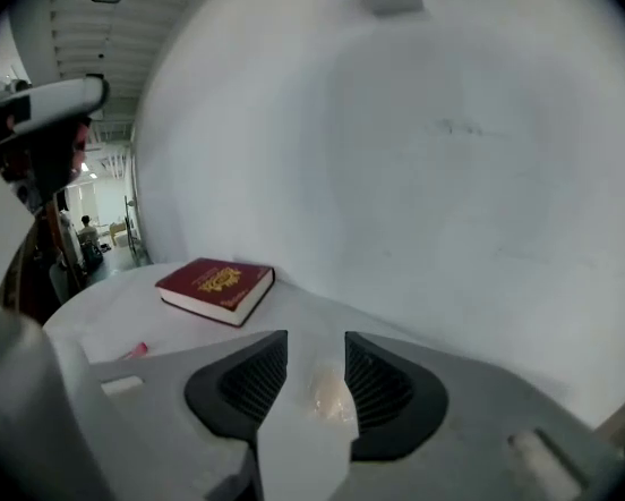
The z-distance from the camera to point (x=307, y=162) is 27.2 centimetres.
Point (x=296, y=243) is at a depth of 33.8 centimetres.
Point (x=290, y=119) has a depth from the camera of 26.3 centimetres.
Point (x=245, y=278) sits 32.9 centimetres from the camera.
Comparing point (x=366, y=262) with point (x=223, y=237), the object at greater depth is point (x=223, y=237).
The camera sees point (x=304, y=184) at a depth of 28.9 centimetres.
